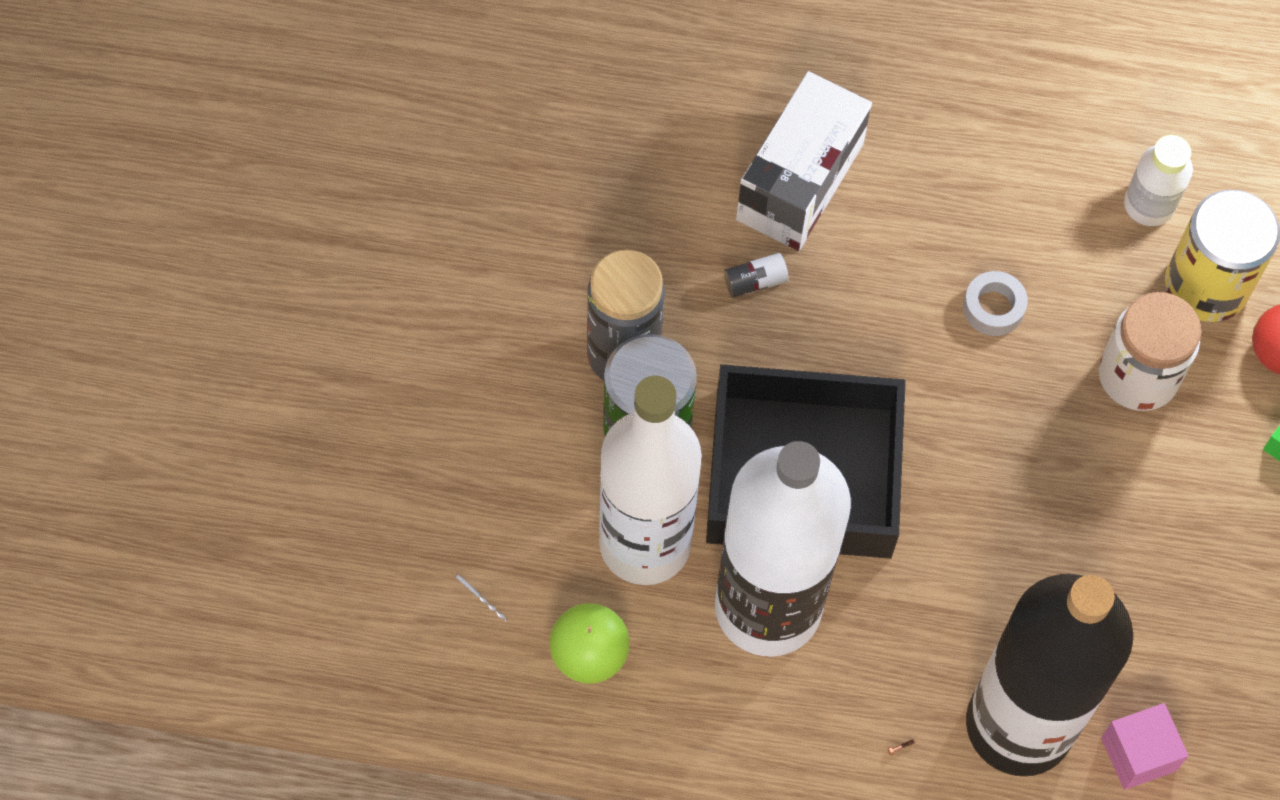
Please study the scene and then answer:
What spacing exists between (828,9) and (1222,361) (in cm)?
47.7

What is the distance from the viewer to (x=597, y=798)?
2018mm

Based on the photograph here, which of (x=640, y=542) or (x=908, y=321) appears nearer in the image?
(x=640, y=542)

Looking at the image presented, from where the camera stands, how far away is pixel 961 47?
89.90 inches

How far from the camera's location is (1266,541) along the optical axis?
2.10 meters

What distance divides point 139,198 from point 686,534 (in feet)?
1.92

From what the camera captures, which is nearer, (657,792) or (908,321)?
(657,792)

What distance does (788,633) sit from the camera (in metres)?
2.00

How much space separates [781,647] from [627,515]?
0.622 feet

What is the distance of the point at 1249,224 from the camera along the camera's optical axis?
2.09 m

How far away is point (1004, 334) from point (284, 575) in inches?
25.30

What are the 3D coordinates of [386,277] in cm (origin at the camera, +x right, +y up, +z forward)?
(-21.8, 10.5, 217.8)

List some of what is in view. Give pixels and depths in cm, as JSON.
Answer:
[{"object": "jar", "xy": [1150, 351], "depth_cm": 205.7}]

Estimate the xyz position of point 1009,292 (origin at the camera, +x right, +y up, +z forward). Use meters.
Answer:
(0.317, 0.092, 2.173)

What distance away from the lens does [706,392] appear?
214.2 cm

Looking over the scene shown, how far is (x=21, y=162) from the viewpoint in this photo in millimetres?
2215

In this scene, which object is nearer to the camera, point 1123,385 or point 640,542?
point 640,542

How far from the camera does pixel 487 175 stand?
87.41 inches
